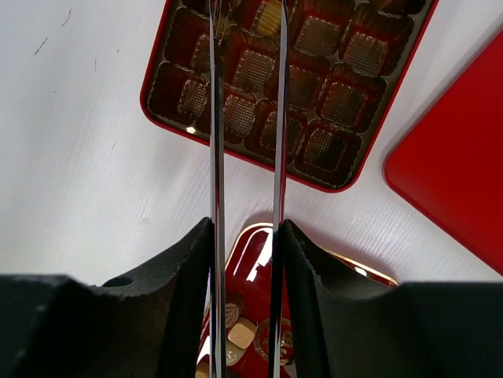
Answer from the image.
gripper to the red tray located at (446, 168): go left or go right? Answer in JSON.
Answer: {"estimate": "right"}
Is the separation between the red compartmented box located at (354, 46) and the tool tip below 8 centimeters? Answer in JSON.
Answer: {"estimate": false}
